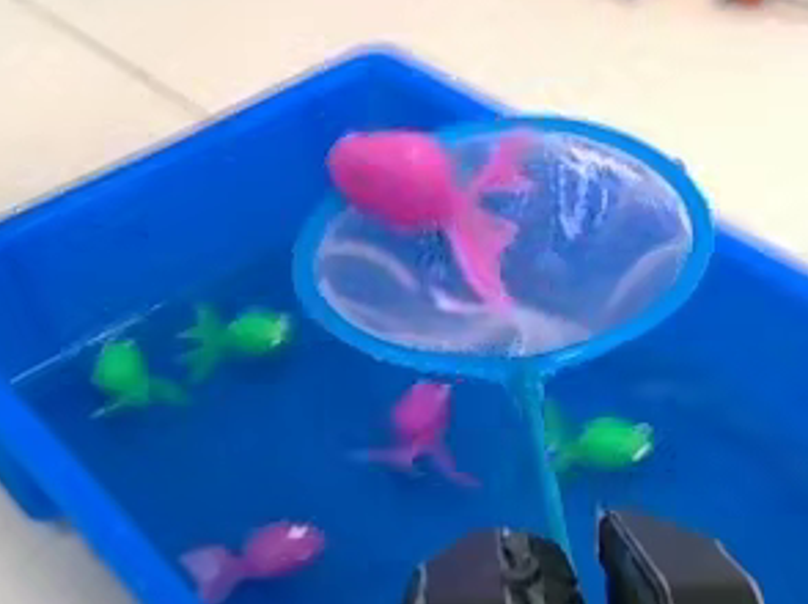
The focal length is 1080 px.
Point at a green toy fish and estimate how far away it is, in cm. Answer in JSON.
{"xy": [254, 333], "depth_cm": 35.9}
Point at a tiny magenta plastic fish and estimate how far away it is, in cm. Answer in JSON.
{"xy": [424, 410], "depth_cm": 32.1}
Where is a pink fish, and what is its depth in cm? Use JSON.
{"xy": [276, 547], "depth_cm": 30.0}
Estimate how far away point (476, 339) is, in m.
0.177
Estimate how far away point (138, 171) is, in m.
0.350
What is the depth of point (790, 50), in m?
0.531
